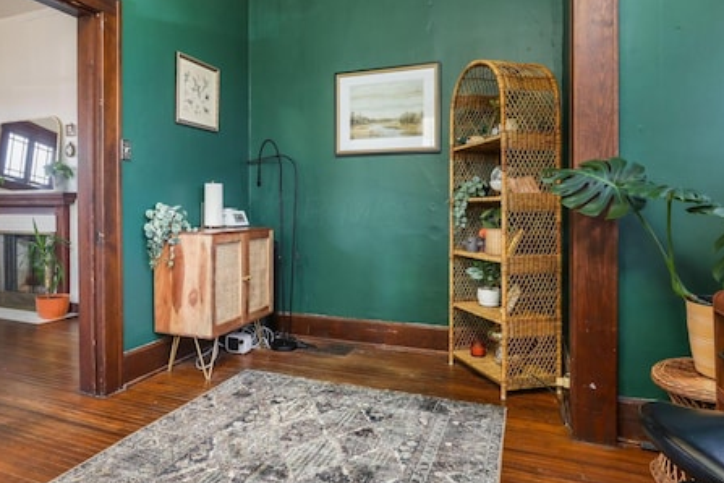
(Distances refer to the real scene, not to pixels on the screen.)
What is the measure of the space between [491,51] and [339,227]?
1651mm

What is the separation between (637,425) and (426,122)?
214cm

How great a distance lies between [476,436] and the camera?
214 centimetres

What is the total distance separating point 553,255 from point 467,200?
0.58 m

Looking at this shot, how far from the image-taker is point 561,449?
6.84ft

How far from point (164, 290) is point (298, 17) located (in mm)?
2357

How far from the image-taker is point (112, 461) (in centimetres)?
179

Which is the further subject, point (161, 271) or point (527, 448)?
point (161, 271)

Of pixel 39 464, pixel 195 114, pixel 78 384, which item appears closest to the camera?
pixel 39 464

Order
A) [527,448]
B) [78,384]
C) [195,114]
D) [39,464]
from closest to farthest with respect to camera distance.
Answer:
[39,464] → [527,448] → [78,384] → [195,114]

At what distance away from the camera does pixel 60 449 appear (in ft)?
6.15

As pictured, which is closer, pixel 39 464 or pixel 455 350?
pixel 39 464

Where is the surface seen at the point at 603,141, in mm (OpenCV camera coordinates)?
(1019, -432, 2059)

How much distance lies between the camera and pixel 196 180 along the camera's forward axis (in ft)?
10.2

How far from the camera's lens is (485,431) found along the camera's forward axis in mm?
2194

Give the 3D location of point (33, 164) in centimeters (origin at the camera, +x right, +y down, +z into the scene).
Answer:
(-341, -80, 443)

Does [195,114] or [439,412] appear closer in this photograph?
[439,412]

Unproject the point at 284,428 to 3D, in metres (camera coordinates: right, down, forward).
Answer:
(-0.36, 0.84, 2.13)

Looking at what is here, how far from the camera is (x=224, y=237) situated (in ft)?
9.14

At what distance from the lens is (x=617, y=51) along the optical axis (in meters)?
2.02

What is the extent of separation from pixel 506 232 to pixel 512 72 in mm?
914

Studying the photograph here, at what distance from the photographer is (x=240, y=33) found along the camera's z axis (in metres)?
3.57

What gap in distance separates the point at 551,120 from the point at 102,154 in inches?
100
